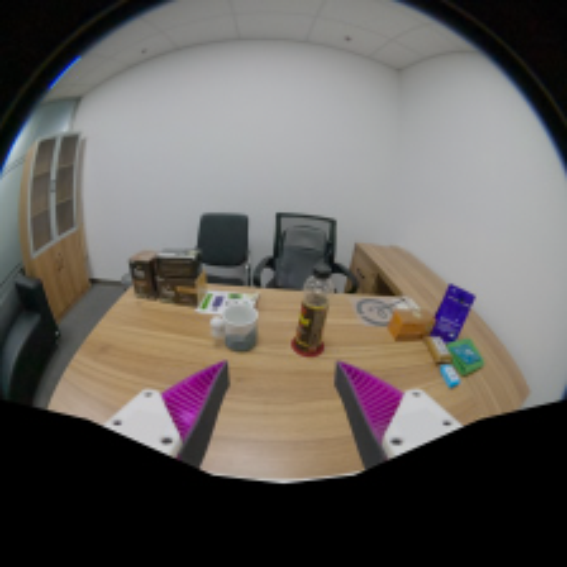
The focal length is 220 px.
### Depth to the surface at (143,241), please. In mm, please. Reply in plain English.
In this image, the depth of the surface at (143,241) is roughly 1765 millimeters.

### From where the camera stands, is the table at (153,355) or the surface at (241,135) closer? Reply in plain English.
In the depth comparison of the table at (153,355) and the surface at (241,135), the closer one is the table at (153,355).

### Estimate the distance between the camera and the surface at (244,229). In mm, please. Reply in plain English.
Looking through the camera, the surface at (244,229) is about 1537 millimeters away.

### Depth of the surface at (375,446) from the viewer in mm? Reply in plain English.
The surface at (375,446) sits 61 millimeters from the camera.

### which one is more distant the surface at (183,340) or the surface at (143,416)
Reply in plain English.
Of the surface at (183,340) and the surface at (143,416), the more distant from the viewpoint is the surface at (183,340).

